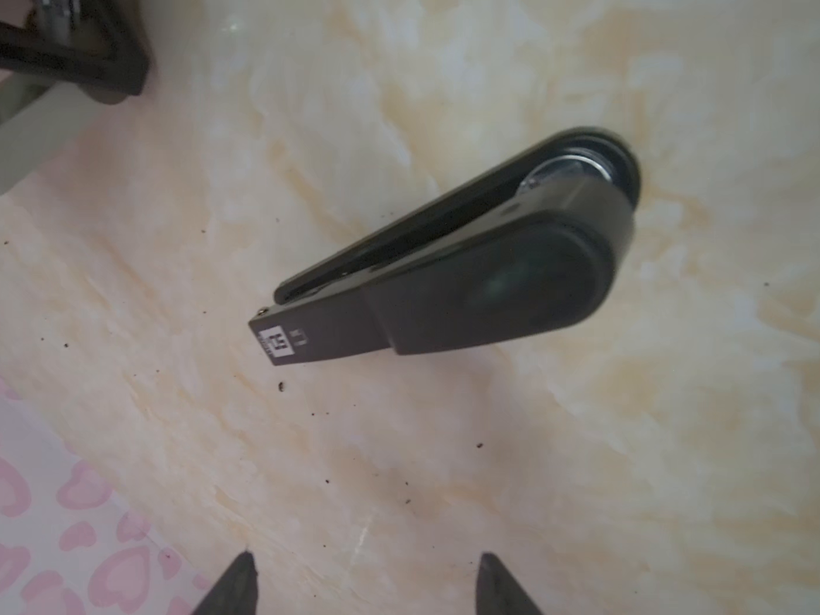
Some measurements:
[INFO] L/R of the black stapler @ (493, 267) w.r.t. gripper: right
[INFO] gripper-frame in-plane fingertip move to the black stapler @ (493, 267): 1.2 in to the right, 2.5 in up
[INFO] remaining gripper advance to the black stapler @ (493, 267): 1.1 in
